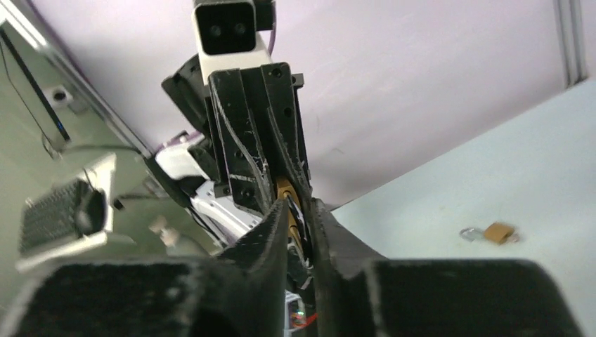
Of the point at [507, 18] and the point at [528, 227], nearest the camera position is the point at [528, 227].
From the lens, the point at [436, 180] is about 27.3 inches away.
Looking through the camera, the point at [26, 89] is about 21.5 inches away.
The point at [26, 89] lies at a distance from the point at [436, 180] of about 33.2 inches.
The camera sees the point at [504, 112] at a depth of 31.3 inches.
